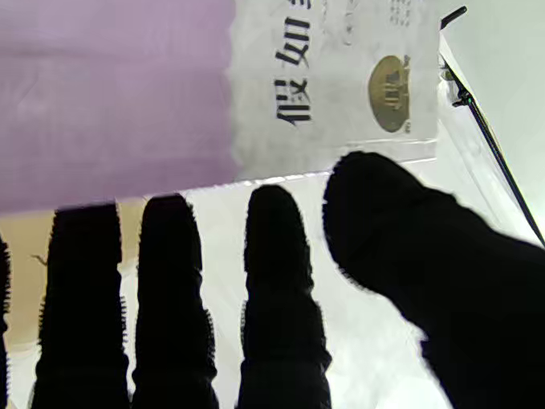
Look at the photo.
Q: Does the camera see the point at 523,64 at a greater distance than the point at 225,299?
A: yep
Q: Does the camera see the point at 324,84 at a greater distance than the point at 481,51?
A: nope
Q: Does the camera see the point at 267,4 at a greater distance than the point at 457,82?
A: nope
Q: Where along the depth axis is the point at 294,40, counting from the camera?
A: 12.3 cm
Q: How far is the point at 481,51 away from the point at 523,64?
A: 9.7 cm
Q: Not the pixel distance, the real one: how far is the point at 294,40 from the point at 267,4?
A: 1.4 cm
